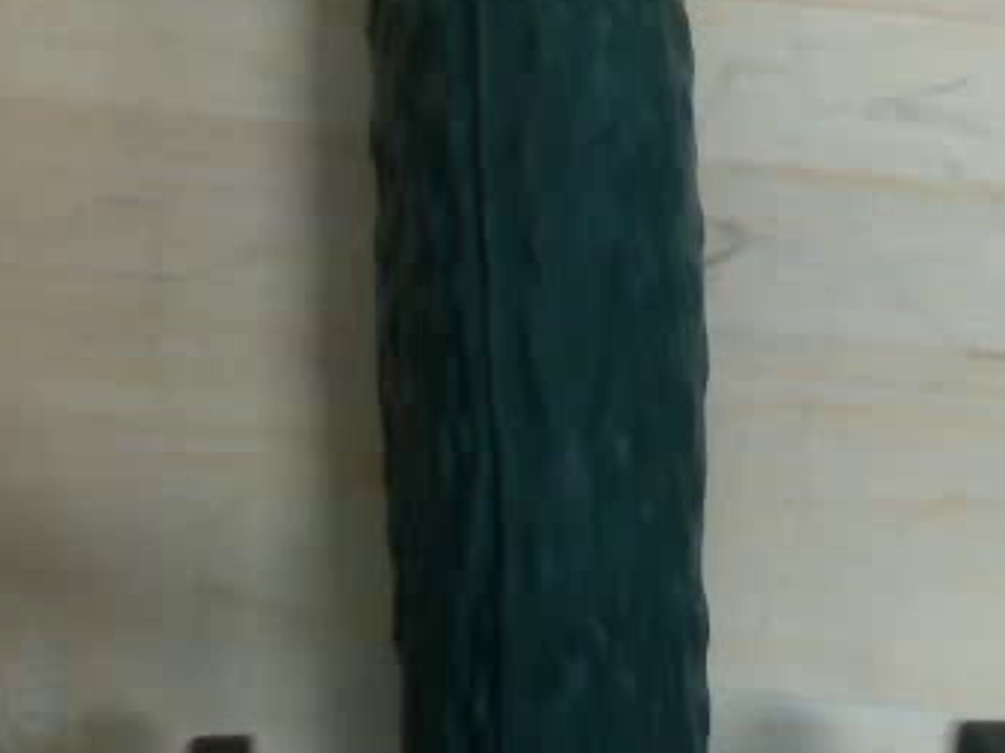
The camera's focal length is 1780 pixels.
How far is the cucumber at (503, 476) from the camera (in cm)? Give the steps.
Real span ≈ 3.7 cm
Edges: (389, 480), (702, 470)
Span in the image = √((702 - 389)² + (480 - 470)²) = 313 px
Distance from the camera = focal length · real span / span in the image = 1780 · 3.7 / 313 = 21.0 cm
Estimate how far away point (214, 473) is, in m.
0.237
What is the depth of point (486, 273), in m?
0.215
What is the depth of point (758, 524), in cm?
23.9
